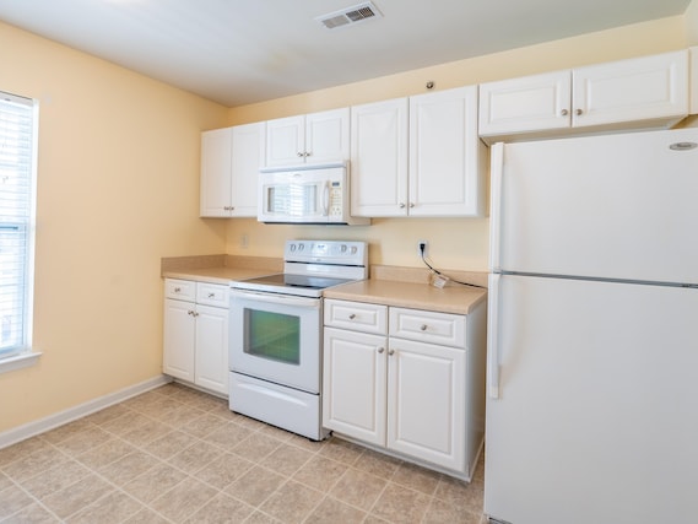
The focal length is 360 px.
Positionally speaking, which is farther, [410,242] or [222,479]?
[410,242]

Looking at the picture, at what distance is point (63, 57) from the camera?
7.81ft

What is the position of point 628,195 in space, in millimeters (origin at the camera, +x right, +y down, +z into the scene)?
(1045, -247, 1290)

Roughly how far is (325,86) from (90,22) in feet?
4.95

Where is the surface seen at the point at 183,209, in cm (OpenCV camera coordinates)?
(-143, -46, 318)

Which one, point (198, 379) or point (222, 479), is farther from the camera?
point (198, 379)

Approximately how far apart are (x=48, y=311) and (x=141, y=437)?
101cm

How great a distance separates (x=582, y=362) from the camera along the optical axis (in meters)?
1.37

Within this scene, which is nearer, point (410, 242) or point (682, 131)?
point (682, 131)

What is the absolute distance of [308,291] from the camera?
7.08ft

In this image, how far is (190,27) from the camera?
215 cm

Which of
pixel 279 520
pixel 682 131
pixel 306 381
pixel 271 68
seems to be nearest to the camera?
pixel 682 131

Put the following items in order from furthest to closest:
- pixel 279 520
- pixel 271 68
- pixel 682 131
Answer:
pixel 271 68 > pixel 279 520 > pixel 682 131

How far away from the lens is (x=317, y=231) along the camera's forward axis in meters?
3.00

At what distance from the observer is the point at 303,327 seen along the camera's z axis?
2.21 m

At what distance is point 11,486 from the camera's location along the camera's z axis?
6.09 feet

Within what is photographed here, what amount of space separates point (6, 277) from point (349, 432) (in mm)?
2234

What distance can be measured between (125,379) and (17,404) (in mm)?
638

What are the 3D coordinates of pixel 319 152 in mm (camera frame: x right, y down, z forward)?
(-204, -773, 2554)

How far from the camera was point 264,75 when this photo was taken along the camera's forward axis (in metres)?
2.75

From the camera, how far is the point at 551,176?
1.41 metres

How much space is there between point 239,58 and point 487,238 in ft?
6.81

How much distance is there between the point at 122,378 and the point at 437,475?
2380 millimetres
